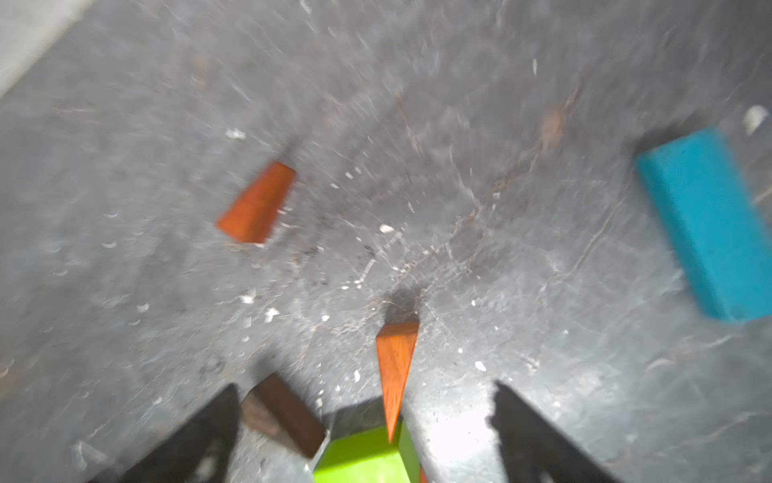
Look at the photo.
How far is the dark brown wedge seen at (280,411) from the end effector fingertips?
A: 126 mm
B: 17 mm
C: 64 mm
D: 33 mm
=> A
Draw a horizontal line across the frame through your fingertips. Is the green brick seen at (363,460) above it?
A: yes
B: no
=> B
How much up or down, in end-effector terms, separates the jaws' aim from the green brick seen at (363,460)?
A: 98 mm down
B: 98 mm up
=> A
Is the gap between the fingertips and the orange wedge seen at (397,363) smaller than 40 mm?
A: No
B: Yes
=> A
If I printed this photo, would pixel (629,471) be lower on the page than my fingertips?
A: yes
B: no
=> A
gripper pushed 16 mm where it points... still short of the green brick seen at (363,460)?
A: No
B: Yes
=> B
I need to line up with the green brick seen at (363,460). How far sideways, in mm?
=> 6 mm to the left
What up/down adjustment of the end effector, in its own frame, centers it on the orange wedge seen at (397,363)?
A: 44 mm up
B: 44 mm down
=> B
